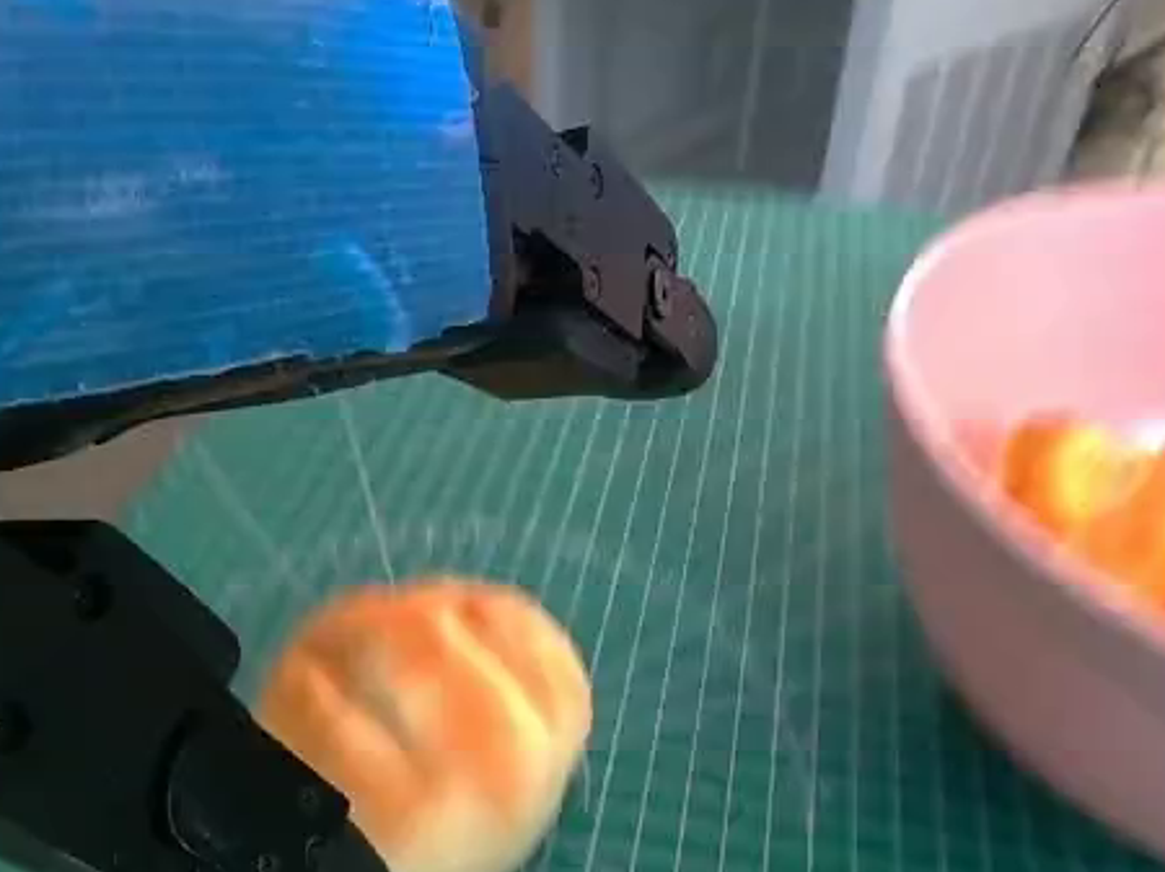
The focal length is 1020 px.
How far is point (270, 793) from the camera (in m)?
0.096
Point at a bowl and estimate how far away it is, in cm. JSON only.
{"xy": [1130, 306], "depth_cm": 27.4}
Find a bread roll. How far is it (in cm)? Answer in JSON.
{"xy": [433, 697], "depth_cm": 21.0}
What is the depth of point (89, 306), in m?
0.058
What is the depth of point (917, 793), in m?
0.238
